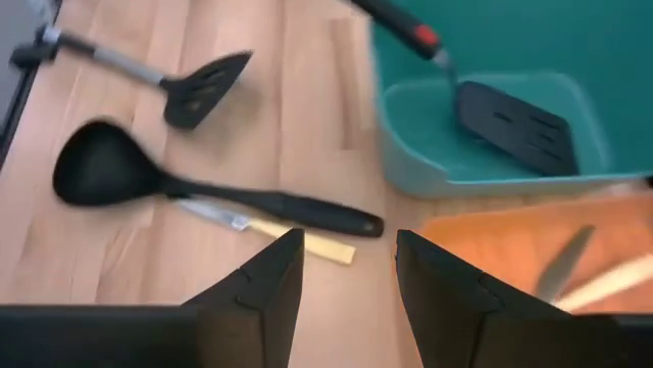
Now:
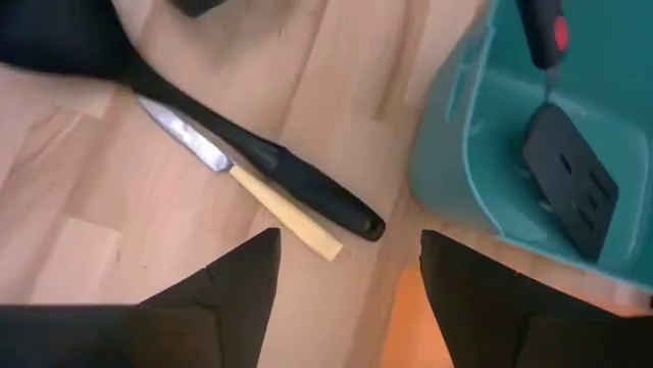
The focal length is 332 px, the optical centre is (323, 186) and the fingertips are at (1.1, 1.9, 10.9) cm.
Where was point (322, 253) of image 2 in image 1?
[341, 259]
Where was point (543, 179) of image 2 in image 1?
[492, 137]
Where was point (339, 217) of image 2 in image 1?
[344, 227]
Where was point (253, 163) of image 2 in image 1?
[265, 210]
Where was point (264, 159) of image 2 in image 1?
[274, 206]
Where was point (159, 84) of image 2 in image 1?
[185, 186]
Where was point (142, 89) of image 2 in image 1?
[174, 193]
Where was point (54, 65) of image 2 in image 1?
[112, 198]
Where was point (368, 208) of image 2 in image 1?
[365, 212]
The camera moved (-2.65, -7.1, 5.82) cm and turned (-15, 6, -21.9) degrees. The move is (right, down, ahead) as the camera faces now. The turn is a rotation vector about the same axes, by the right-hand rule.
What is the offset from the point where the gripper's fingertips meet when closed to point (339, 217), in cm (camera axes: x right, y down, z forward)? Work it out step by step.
Same point in image 1: (344, 227)
Lens distortion: small
Corrected for the turn = (344, 227) rotated by (15, -6, 21.9) degrees = (310, 140)
Parallax in y = 140 - 217 = -77 px
Pixels from centre = 140 - 186 = -46 px
Depth = (focal length * move down - pixels from centre * move ahead) / parallax = (332 * (-7.1) - (-46) * 5.82) / (-77) = (-2357.2 - (-267.72)) / (-77) = -2089.48 / (-77) = 27.1 cm
Right of the camera = (x - centre x) * depth / focal length = (339 - 323) * 27.1 / 332 = 1.3 cm
Down from the camera = (y - centre y) * depth / focal length = (217 - 186) * 27.1 / 332 = 2.5 cm
Offset = (right, down, depth) - fingertips = (1.3, 2.5, 27.1) - (1.1, 1.9, 10.9) = (0.2, 0.6, 16.2) cm
Between the fingers? no
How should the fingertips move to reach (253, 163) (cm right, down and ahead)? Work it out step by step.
Same point in image 1: (265, 210)
Lens distortion: small
Corrected for the turn = (265, 210) rotated by (15, -6, 21.9) degrees = (239, 92)
Parallax in y = 92 - 163 = -71 px
Pixels from centre = 92 - 186 = -94 px
Depth = (focal length * move down - pixels from centre * move ahead) / parallax = (332 * (-7.1) - (-94) * 5.82) / (-71) = (-2357.2 - (-547.08)) / (-71) = -1810.12 / (-71) = 25.5 cm
Right of the camera = (x - centre x) * depth / focal length = (253 - 323) * 25.5 / 332 = -5.4 cm
Down from the camera = (y - centre y) * depth / focal length = (163 - 186) * 25.5 / 332 = -1.8 cm
Offset = (right, down, depth) - fingertips = (-5.4, -1.8, 25.5) - (1.1, 1.9, 10.9) = (-6.5, -3.7, 14.6) cm
Between the fingers? no
